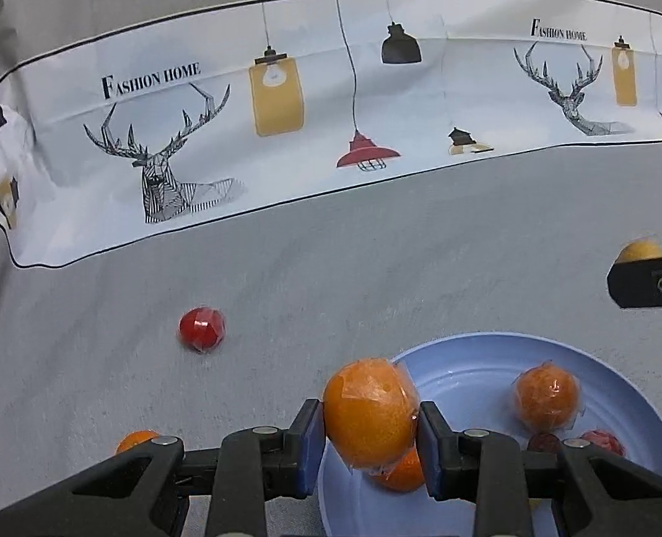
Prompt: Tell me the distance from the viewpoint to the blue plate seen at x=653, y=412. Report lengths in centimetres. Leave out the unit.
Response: 21

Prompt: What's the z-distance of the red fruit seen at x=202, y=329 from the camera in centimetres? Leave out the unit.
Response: 32

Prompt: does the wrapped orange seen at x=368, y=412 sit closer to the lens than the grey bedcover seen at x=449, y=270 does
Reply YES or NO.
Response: YES

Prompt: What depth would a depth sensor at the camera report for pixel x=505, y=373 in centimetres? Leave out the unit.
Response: 28

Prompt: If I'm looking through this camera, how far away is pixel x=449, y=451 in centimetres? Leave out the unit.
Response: 10

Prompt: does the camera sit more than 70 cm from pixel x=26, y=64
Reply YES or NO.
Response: NO

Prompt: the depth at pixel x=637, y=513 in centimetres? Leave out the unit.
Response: 6

